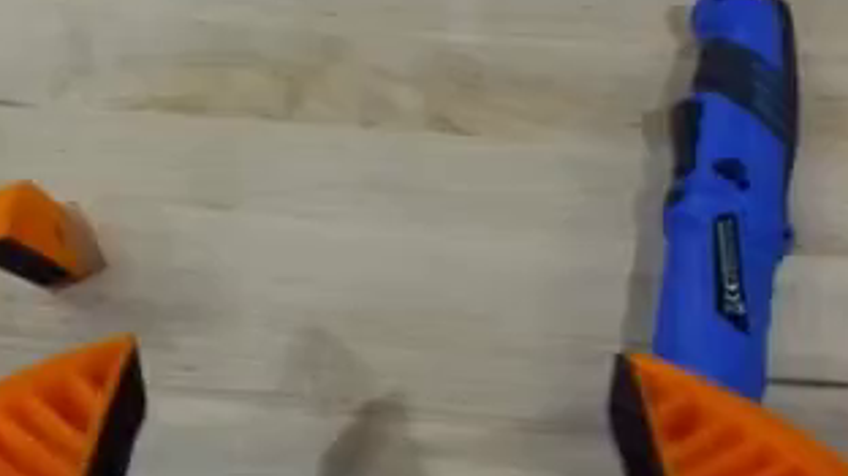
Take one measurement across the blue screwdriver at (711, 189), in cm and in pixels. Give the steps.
Actual span ≈ 4.7 cm
Edges: (672, 186), (785, 197)
Span in pixels = sqrt((785 - 672)^2 + (197 - 186)^2) = 114 px
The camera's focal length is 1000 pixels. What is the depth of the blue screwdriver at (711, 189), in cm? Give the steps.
Depth = focal length * actual span / span in pixels = 1000 * 4.7 / 114 = 41.2 cm
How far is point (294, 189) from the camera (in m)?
0.48
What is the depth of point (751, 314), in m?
0.41
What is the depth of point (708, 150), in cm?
42.8
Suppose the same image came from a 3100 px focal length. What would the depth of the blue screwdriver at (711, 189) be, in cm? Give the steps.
Depth = focal length * actual span / span in pixels = 3100 * 4.7 / 114 = 127.8 cm
